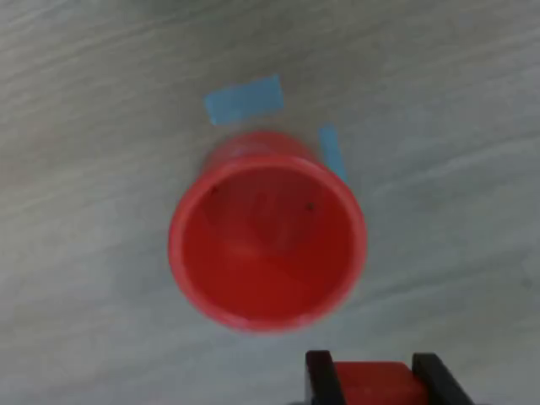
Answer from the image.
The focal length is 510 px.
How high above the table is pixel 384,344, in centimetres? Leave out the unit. 0.0
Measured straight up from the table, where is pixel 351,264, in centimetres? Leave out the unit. 7.4
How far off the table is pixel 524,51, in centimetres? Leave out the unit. 0.0
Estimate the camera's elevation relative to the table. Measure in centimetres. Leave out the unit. 29.4
